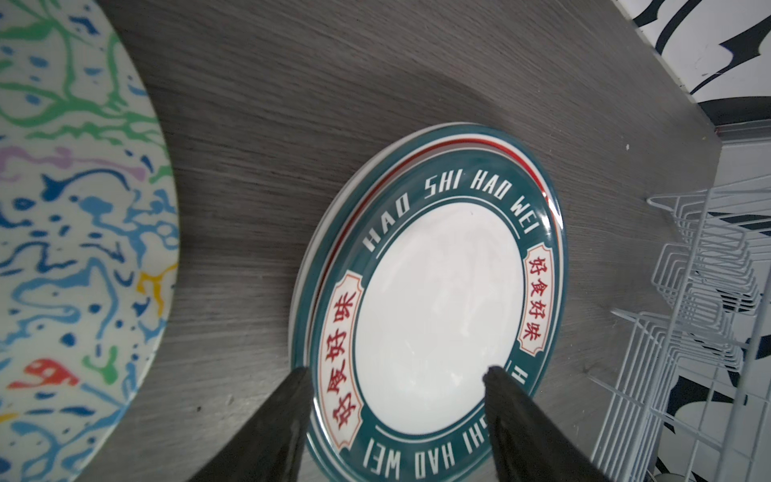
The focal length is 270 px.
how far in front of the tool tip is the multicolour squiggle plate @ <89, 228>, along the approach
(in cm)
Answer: 2.3
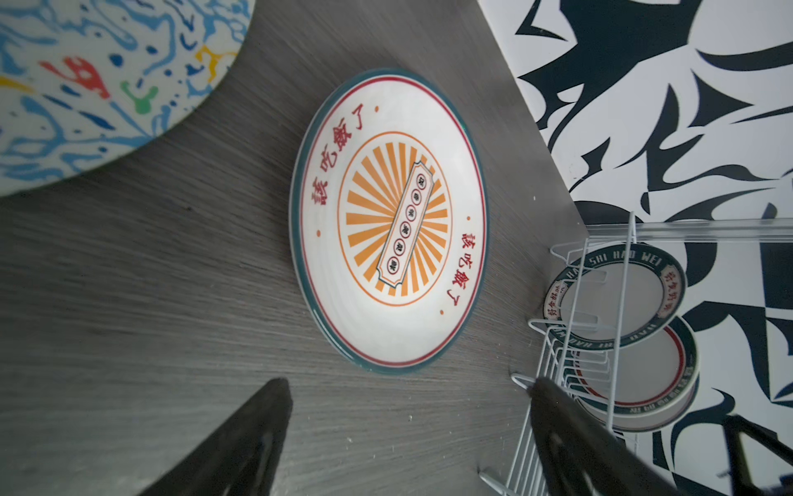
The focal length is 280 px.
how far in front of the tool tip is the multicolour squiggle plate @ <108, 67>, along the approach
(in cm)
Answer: 5.8
